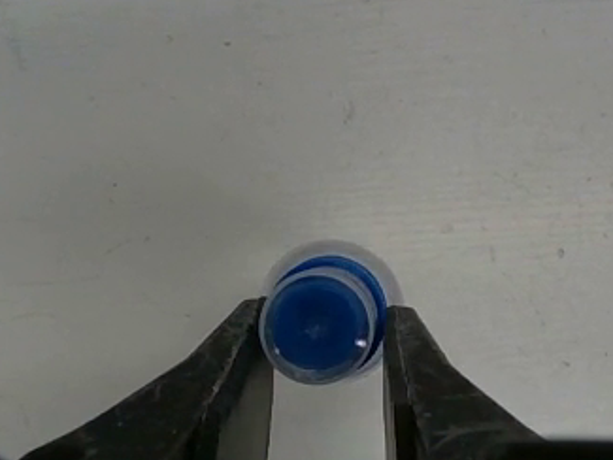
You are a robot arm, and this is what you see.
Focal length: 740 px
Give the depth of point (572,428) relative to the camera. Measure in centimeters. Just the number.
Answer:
24.7
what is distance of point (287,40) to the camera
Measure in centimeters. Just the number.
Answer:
26.8
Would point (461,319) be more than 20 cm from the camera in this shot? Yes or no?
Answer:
Yes.
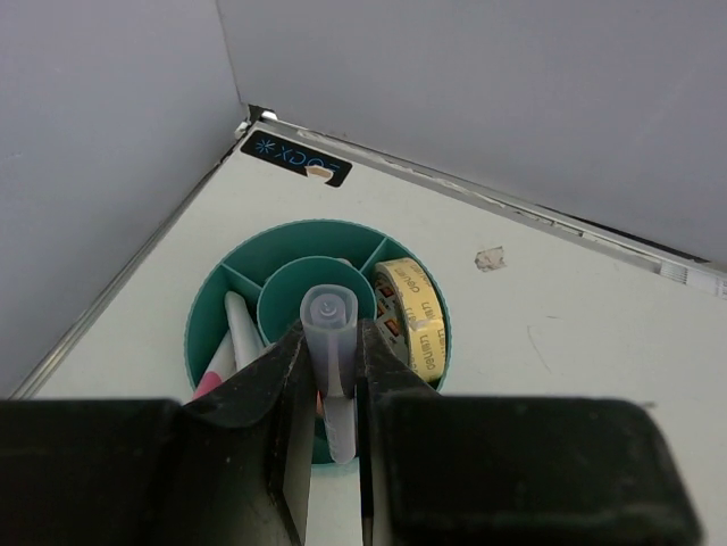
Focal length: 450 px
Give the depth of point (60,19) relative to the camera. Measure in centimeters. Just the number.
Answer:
27.8
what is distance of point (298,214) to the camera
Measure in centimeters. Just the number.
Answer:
40.7
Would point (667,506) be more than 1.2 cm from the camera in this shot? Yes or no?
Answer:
Yes.
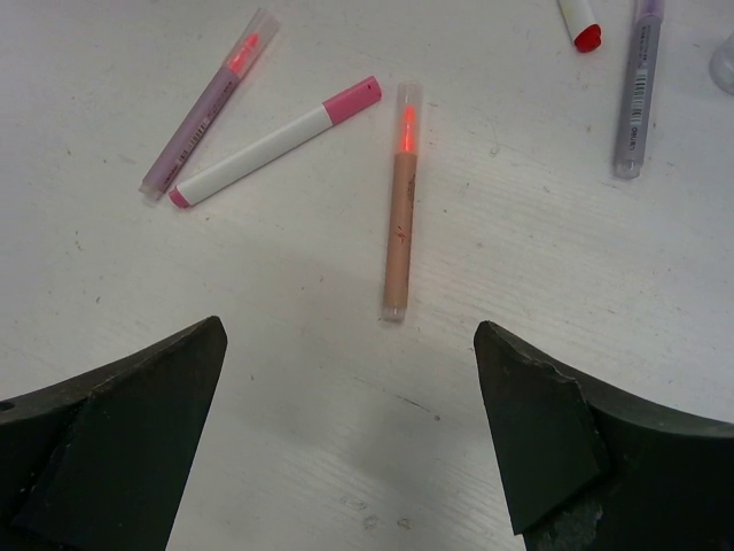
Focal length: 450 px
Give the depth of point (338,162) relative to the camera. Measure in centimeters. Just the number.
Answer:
23.2
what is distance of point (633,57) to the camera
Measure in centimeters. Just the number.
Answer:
21.8
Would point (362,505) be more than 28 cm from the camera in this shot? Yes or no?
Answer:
No.
